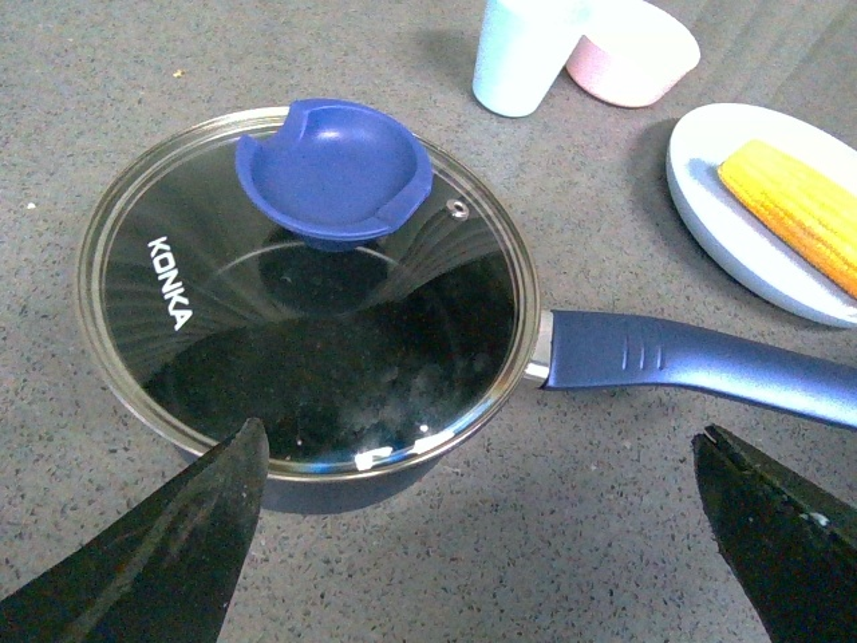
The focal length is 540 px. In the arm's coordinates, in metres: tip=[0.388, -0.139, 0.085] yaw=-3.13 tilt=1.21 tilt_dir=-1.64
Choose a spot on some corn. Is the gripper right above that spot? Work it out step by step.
Corn: at (801, 206)
Where the gripper would land: (365, 609)
Gap right in the image ≈ 0.277 m
Gap up in the image ≈ 0.256 m
Image right, in the arm's axes = (cos(yaw), sin(yaw)) = (cos(-3.13), sin(-3.13)) = (-1.000, -0.012)
Image up, in the arm's axes = (-sin(yaw), cos(yaw)) = (0.012, -1.000)
Move = gap right * image right + gap up * image up = 0.277 * (-1.000, -0.012) + 0.256 * (0.012, -1.000) = (-0.274, -0.259) m
Goal = tip + move = (0.388, -0.139) + (-0.274, -0.259) = (0.114, -0.398) m
Distance to move = sqrt((-0.274)^2 + (-0.259)^2) = 0.377 m
Lined up (within 0.02 m)? 0.377 >= 0.02, so no
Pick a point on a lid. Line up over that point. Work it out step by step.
Lid: at (189, 328)
Where the gripper would land: (365, 609)
Gap right in the image ≈ -0.078 m
Gap up in the image ≈ 0.067 m
Image right, in the arm's axes = (cos(yaw), sin(yaw)) = (cos(-3.13), sin(-3.13)) = (-1.000, -0.012)
Image up, in the arm's axes = (-sin(yaw), cos(yaw)) = (0.012, -1.000)
Move = gap right * image right + gap up * image up = -0.078 * (-1.000, -0.012) + 0.067 * (0.012, -1.000) = (0.079, -0.066) m
Goal = tip + move = (0.388, -0.139) + (0.079, -0.066) = (0.467, -0.205) m
Distance to move = sqrt(0.079^2 + (-0.066)^2) = 0.103 m
Lined up before moving (within 0.02 m)? 0.103 >= 0.02, so no
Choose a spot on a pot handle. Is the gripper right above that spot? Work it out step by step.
Pot handle: at (599, 348)
Where the gripper would land: (365, 609)
Gap right in the image ≈ 0.078 m
Gap up in the image ≈ 0.086 m
Image right, in the arm's axes = (cos(yaw), sin(yaw)) = (cos(-3.13), sin(-3.13)) = (-1.000, -0.012)
Image up, in the arm's axes = (-sin(yaw), cos(yaw)) = (0.012, -1.000)
Move = gap right * image right + gap up * image up = 0.078 * (-1.000, -0.012) + 0.086 * (0.012, -1.000) = (-0.077, -0.087) m
Goal = tip + move = (0.388, -0.139) + (-0.077, -0.087) = (0.311, -0.226) m
Distance to move = sqrt((-0.077)^2 + (-0.087)^2) = 0.116 m
Lined up (within 0.02 m)? 0.116 >= 0.02, so no
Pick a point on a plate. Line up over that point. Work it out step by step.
Plate: at (703, 215)
Where the gripper would land: (365, 609)
Gap right in the image ≈ 0.226 m
Gap up in the image ≈ 0.270 m
Image right, in the arm's axes = (cos(yaw), sin(yaw)) = (cos(-3.13), sin(-3.13)) = (-1.000, -0.012)
Image up, in the arm's axes = (-sin(yaw), cos(yaw)) = (0.012, -1.000)
Move = gap right * image right + gap up * image up = 0.226 * (-1.000, -0.012) + 0.270 * (0.012, -1.000) = (-0.223, -0.273) m
Goal = tip + move = (0.388, -0.139) + (-0.223, -0.273) = (0.165, -0.412) m
Distance to move = sqrt((-0.223)^2 + (-0.273)^2) = 0.353 m
Lined up before moving (within 0.02 m)? 0.353 >= 0.02, so no
